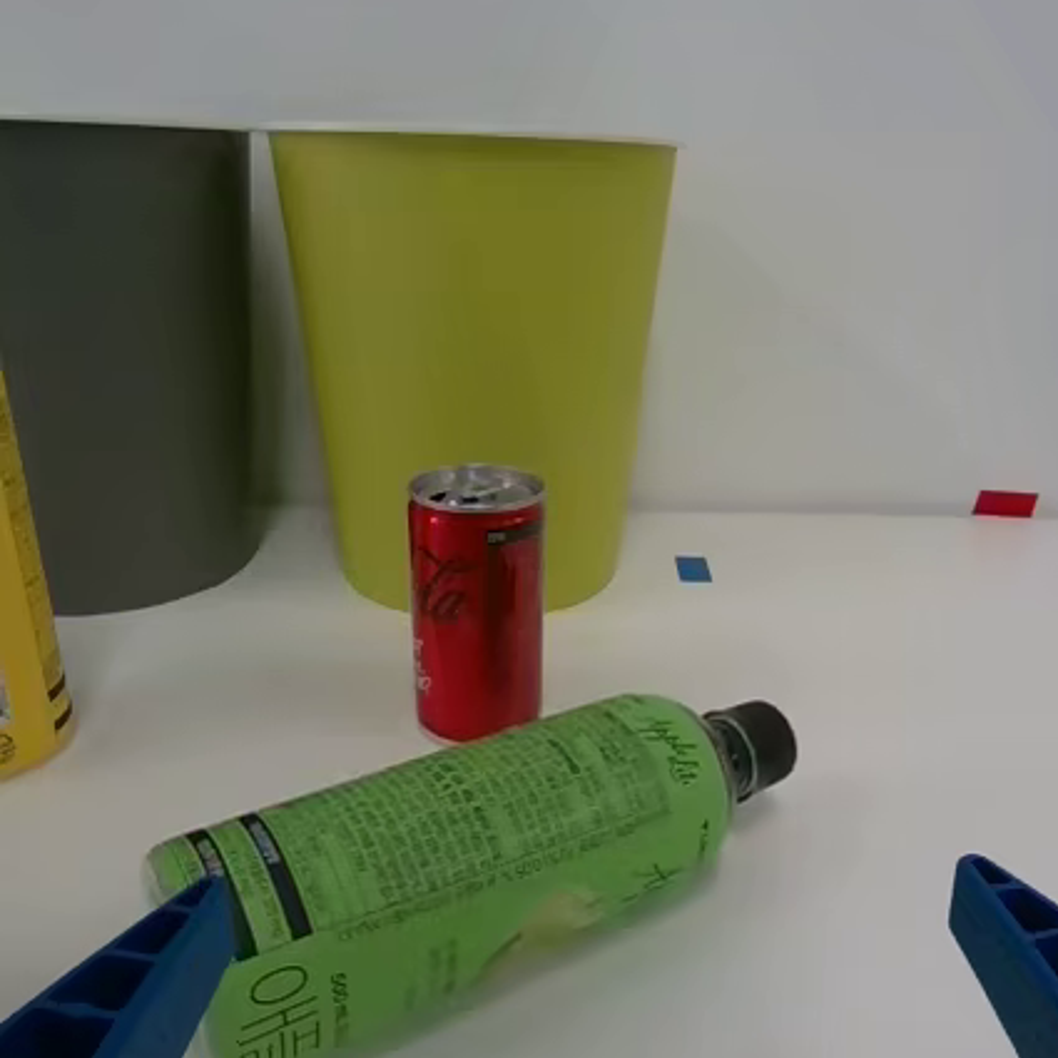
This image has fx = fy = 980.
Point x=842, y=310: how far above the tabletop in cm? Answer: Its height is 13.6 cm.
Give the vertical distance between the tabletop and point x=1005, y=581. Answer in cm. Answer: It's 0.0 cm up.
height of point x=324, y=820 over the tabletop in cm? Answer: It's 6.3 cm up.
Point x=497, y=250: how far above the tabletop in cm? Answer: Its height is 18.2 cm.
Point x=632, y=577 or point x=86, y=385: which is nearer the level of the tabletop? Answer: Point x=632, y=577 is lower.
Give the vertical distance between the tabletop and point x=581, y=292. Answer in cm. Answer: Its height is 16.4 cm.
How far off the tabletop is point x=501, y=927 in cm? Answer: Its height is 3.3 cm.
